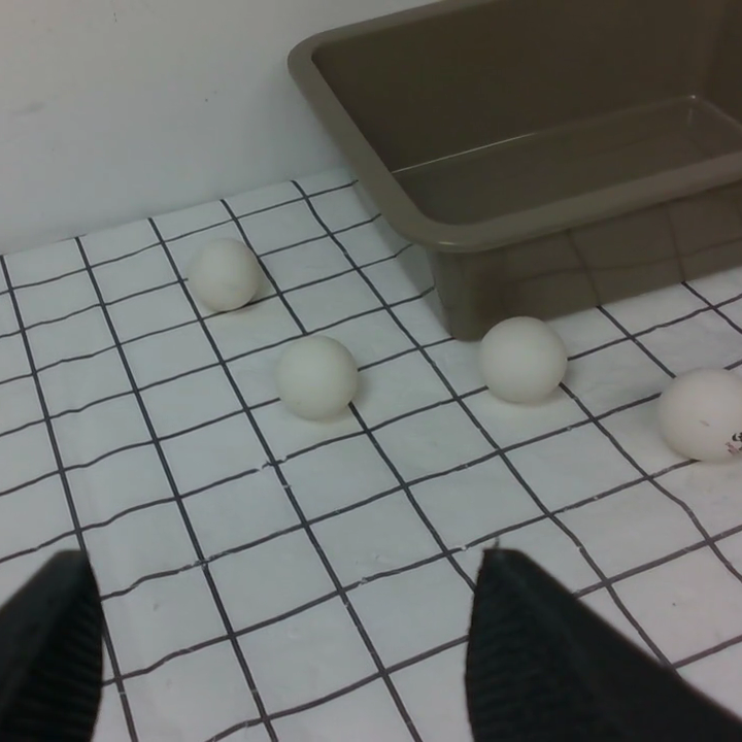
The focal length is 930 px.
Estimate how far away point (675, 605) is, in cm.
36.7
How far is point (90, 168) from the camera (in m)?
0.564
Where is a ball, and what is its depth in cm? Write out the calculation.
Location: (523, 348)
Edge pixels: (478, 360), (567, 360)
Span in pixels = 567 - 478 = 89 px
Real span: about 4.0 cm
Distance = focal length * real span / span in pixels = 930 * 4.0 / 89 = 41.8 cm
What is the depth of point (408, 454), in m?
0.435
